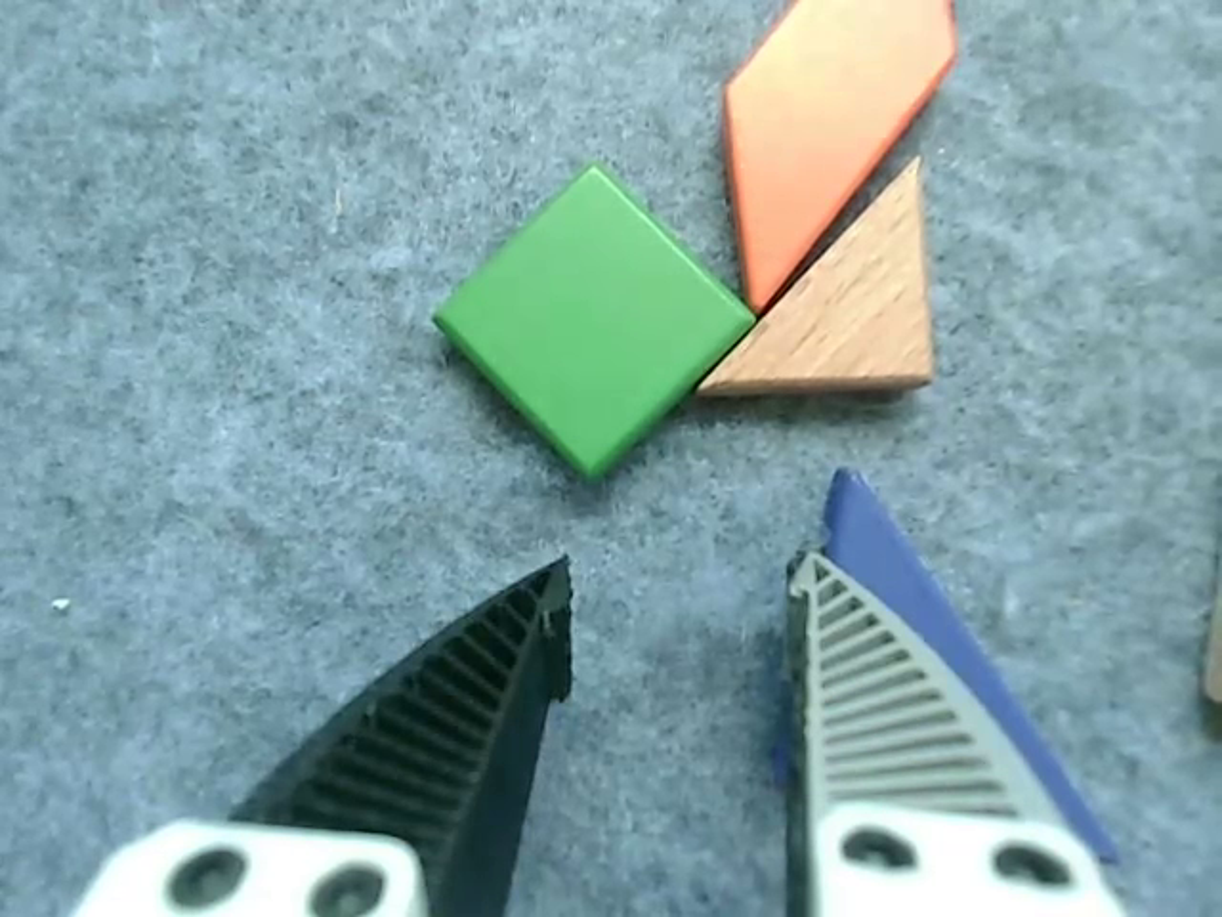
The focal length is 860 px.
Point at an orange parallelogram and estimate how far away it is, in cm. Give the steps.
Pixel: (846, 71)
Edges: (741, 70), (871, 170)
Size in the image = √((871 - 741)² + (170 - 70)²) = 164 px
Real size ≈ 2.5 cm
Depth = focal length · real size / size in the image = 860 · 2.5 / 164 = 13.1 cm
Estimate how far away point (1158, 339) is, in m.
0.134
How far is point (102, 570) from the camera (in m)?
0.137
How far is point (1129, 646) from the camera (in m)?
0.130
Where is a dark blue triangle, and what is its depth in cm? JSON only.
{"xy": [867, 545], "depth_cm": 12.4}
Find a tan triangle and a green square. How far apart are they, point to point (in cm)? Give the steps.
Tan triangle: at (850, 329), depth ≈ 12.7 cm
Green square: at (592, 319), depth ≈ 12.8 cm
Gap in the image plane ≈ 3.8 cm
Depth gap = 12.8 - 12.7 = 0.1 cm
Distance = √(gap in the image plane² + depth gap²) = √(3.8² + 0.1²) = 3.8 cm
